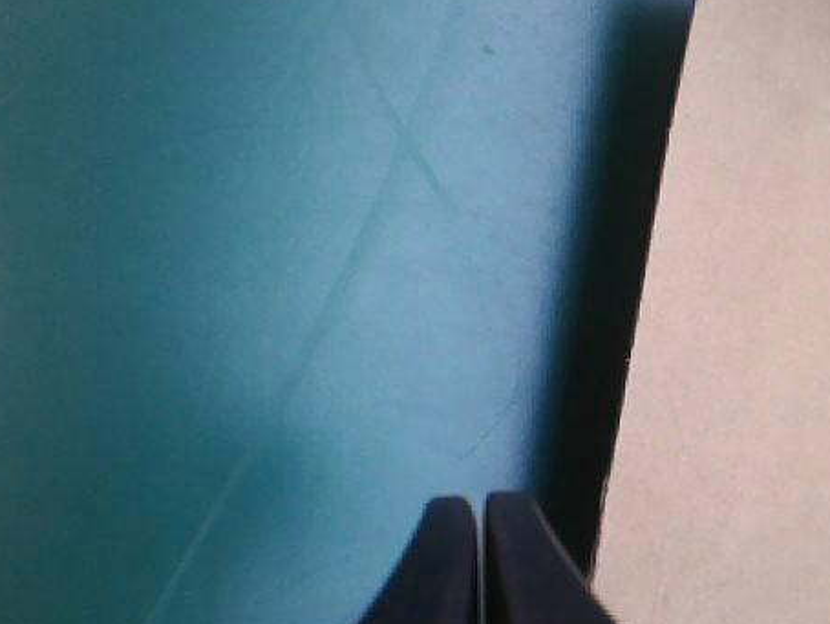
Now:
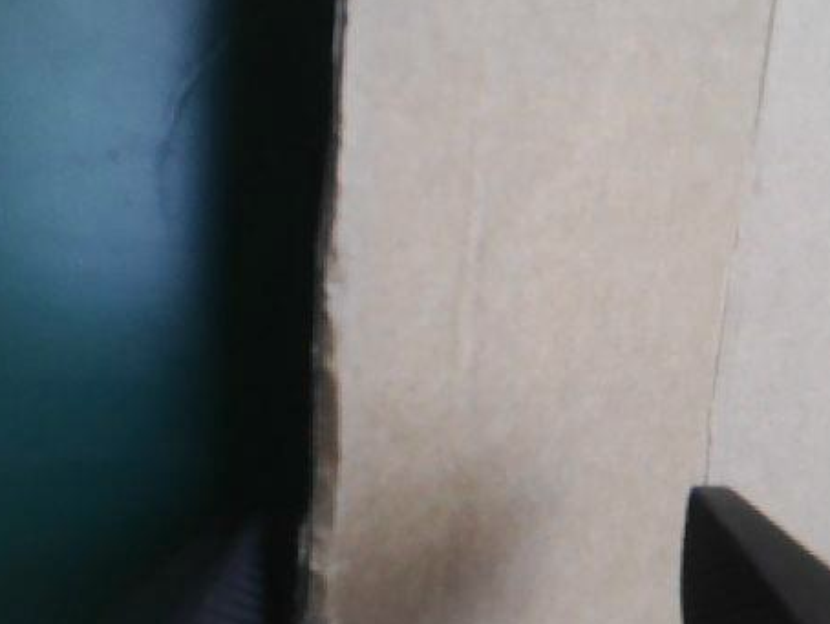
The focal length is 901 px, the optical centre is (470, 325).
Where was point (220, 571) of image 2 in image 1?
on the gripper
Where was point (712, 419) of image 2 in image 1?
out of view
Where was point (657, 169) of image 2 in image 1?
[780, 559]
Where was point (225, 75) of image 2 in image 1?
[543, 499]
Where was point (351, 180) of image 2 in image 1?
[600, 564]
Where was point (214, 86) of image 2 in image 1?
[537, 504]
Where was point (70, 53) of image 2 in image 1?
[479, 489]
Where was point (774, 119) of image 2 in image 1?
out of view
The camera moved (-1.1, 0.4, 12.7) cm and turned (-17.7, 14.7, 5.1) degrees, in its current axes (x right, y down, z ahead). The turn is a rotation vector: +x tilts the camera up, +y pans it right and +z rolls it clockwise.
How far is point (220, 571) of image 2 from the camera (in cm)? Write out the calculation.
Same point in image 1: it moves with the camera, so can't triangulate
Depth by eye ≈ 9.7 cm
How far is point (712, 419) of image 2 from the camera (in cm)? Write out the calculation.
Same point in image 1: out of view, so can't triangulate
Depth by eye ≈ 18.2 cm
